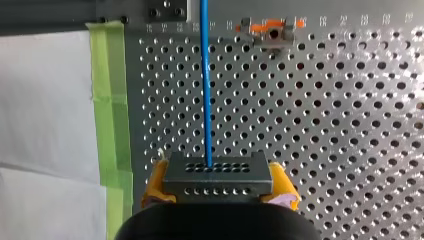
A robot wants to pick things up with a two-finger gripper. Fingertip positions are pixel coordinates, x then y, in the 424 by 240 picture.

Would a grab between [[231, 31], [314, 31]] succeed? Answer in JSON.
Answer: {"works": true}

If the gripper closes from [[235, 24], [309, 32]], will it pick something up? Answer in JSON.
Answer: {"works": true}

